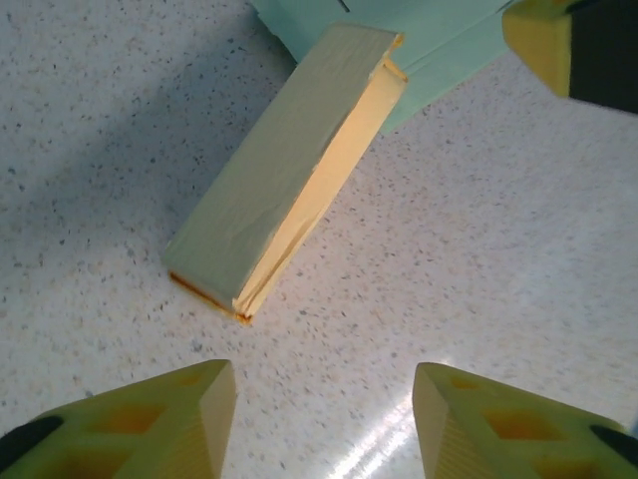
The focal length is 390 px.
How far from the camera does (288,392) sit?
0.26m

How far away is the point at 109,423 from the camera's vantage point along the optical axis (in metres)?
0.07

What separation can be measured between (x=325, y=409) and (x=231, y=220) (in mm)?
168

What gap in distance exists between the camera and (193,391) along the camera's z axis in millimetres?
73

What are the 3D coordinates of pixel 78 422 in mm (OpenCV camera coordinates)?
(-39, 30, 62)

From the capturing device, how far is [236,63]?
287 millimetres

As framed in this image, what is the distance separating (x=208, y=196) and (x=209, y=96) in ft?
0.48

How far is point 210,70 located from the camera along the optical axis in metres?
0.28

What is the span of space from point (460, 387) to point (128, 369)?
21.6cm

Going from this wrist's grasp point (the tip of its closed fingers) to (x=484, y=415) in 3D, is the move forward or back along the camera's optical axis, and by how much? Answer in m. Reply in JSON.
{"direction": "back", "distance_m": 0.026}

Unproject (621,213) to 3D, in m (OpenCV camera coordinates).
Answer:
(0.293, -0.025, 0.372)

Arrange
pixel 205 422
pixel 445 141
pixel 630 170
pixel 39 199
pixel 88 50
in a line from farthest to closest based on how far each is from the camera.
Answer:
pixel 630 170, pixel 445 141, pixel 88 50, pixel 39 199, pixel 205 422

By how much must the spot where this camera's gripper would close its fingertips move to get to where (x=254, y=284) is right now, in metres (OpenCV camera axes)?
(-0.026, -0.017, 0.054)

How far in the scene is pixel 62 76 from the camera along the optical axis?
9.84 inches

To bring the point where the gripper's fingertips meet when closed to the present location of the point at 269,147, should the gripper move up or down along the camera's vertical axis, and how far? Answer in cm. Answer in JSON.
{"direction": "up", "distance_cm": 7.3}

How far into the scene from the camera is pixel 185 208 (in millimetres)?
258

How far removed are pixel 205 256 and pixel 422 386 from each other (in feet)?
0.31

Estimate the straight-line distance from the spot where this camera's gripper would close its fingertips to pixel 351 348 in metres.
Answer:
0.19

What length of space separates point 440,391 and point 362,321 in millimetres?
207

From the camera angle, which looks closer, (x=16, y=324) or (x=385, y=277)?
(x=16, y=324)

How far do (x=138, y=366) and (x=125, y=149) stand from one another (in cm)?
13.9

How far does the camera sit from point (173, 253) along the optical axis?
15.0 centimetres

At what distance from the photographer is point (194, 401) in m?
0.07

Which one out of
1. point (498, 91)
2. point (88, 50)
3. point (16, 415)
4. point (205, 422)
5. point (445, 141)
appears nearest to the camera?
point (205, 422)

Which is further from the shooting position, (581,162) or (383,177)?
(581,162)

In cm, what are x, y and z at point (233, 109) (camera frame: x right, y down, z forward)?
(-6.2, -9.4, 28.0)
